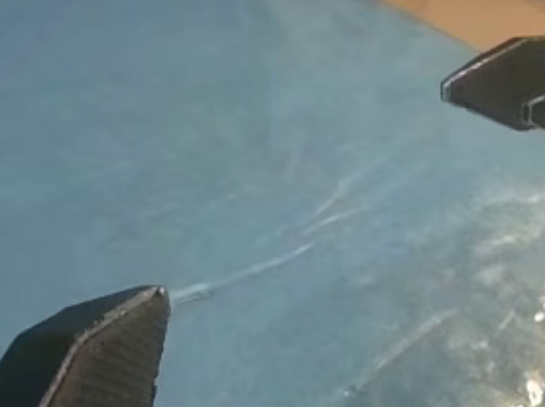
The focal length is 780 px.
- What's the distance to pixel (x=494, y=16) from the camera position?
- roughly 64.0 cm
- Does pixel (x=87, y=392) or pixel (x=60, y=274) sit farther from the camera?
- pixel (x=60, y=274)
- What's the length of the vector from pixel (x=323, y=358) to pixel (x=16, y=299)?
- roughly 10.3 cm
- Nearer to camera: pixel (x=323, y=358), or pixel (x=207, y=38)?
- pixel (x=323, y=358)
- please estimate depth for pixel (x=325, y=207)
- roughly 34.1 cm
